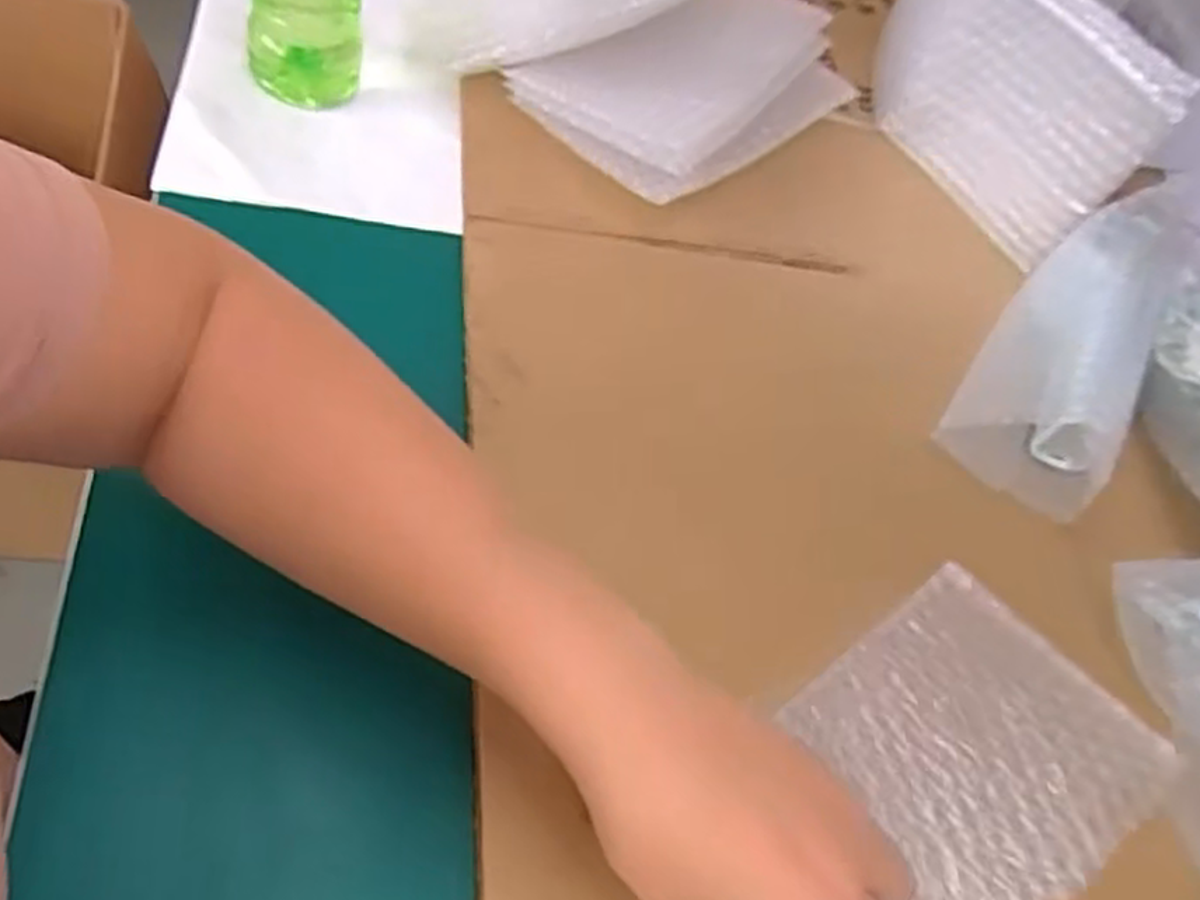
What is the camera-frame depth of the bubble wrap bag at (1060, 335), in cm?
52.5
